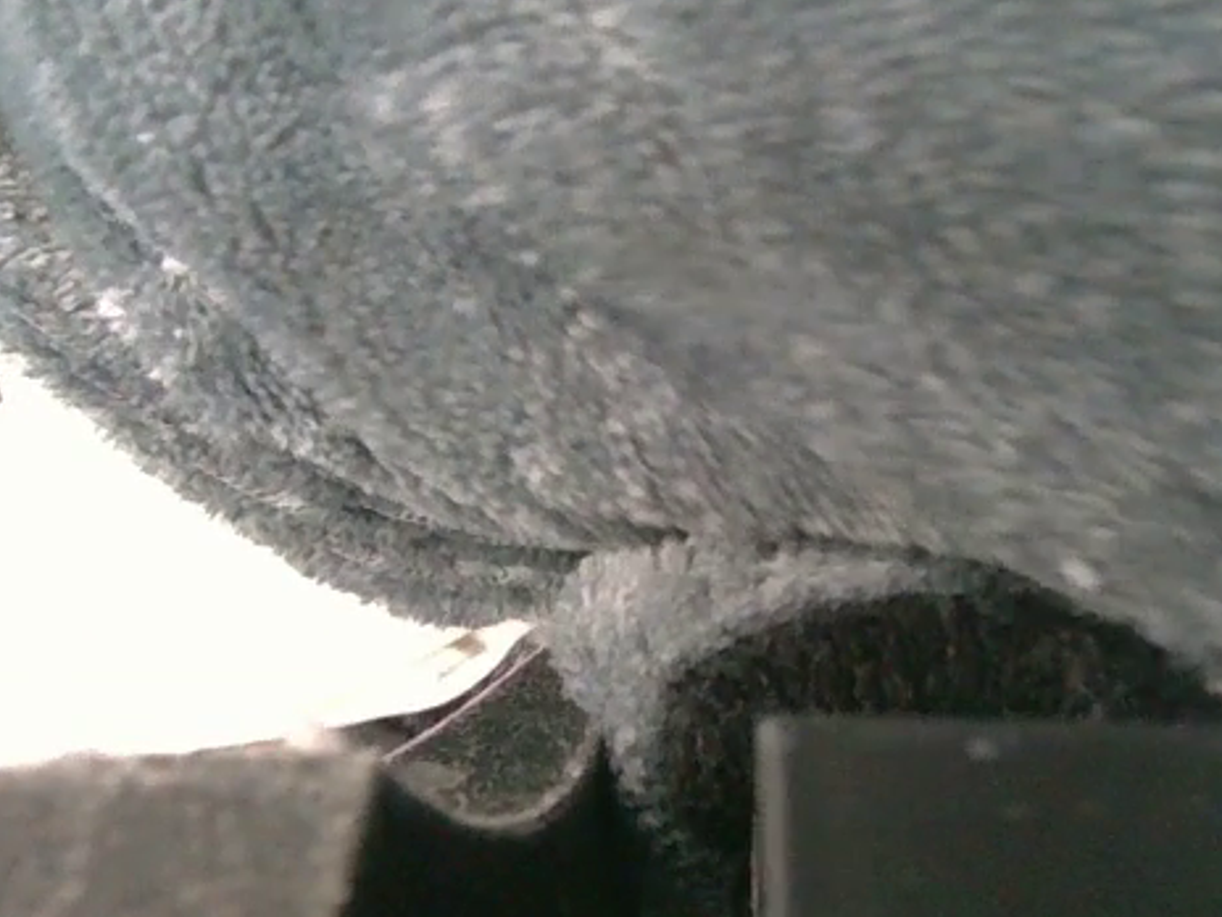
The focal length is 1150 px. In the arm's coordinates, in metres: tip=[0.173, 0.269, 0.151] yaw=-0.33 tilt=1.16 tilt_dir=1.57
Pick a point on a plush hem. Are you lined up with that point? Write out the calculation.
Plush hem: pixel (967, 262)
Where the gripper would land, going straight down: (708, 565)
Offset right in the image: about 0.067 m
Offset up in the image: about 0.010 m
Image right, in the arm's axes = (cos(yaw), sin(yaw)) = (cos(-0.33), sin(-0.33)) = (0.946, -0.324)
Image up, in the arm's axes = (-sin(yaw), cos(yaw)) = (0.324, 0.946)
Move = offset right * image right + offset up * image up = 0.067 * (0.946, -0.324) + 0.010 * (0.324, 0.946) = (0.067, -0.012) m
Goal = tip + move = (0.173, 0.269) + (0.067, -0.012) = (0.240, 0.257) m
Length of the move = sqrt(0.067^2 + (-0.012)^2) = 0.068 m
Lined up (within 0.02 m)? 0.068 >= 0.02, so no
